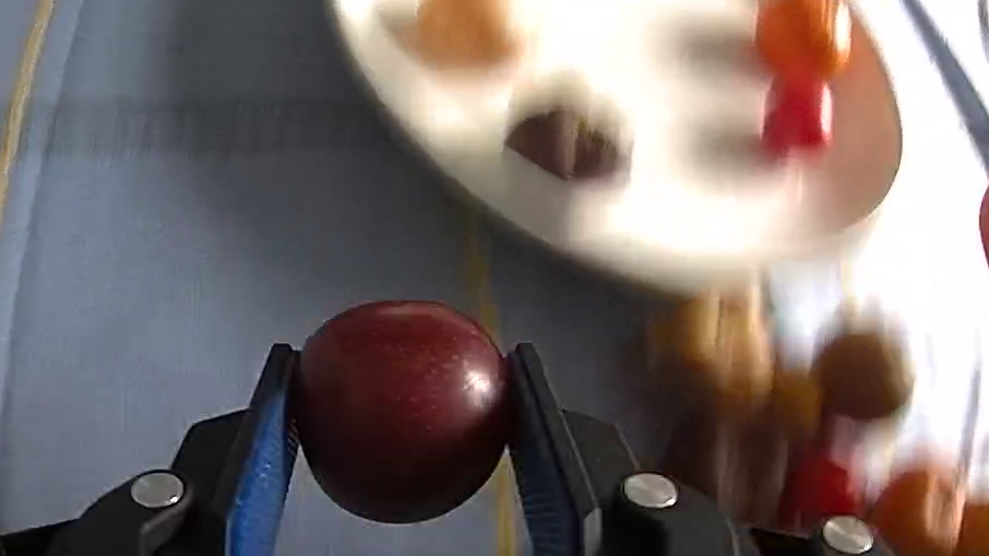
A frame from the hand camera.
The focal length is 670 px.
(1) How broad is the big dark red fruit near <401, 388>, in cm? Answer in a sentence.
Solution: I'd estimate 3.5 cm.
